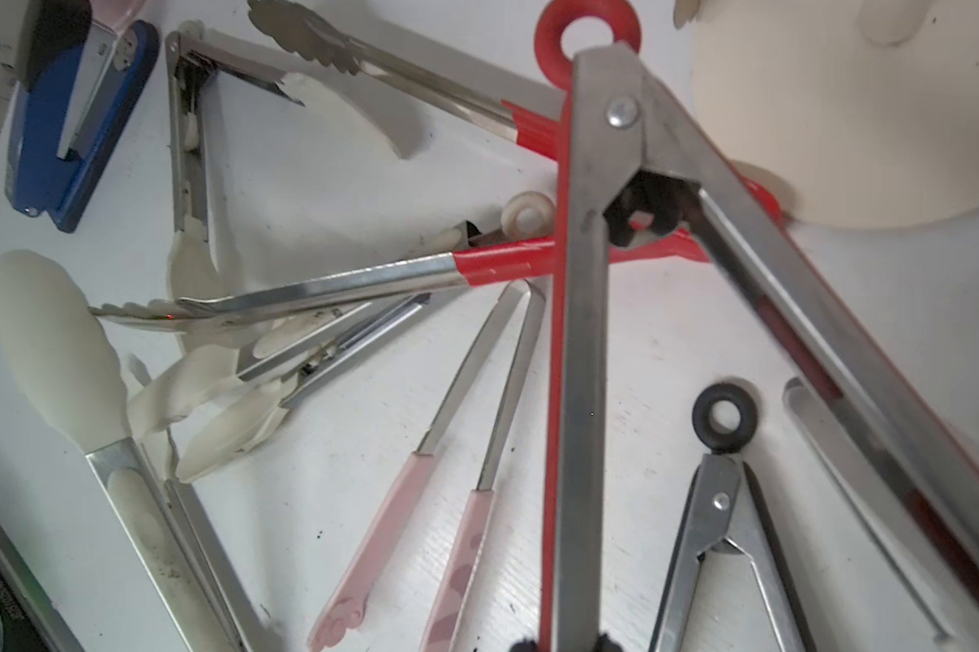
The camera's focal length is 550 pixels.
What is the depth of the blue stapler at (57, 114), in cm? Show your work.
Actual size ≈ 13.4 cm
Endpoints: (19, 211), (94, 24)
Size in the image = √((94 − 19)² + (211 − 24)²) = 201 px
Depth = focal length × actual size / size in the image = 550 × 13.4 / 201 = 36.7 cm
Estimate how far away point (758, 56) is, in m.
0.208
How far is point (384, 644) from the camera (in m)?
0.258
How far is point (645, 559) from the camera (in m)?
0.212
